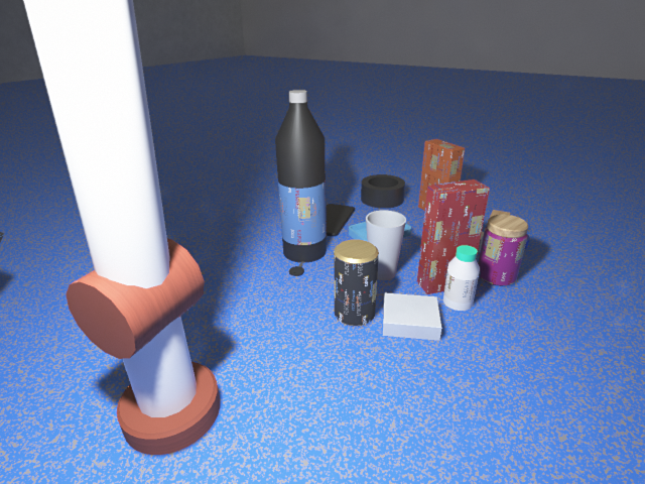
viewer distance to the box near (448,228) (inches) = 25.8
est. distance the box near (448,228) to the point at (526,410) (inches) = 10.9
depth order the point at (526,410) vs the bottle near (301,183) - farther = bottle near (301,183)
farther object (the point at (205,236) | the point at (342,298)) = point at (205,236)
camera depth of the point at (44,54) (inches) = 11.0
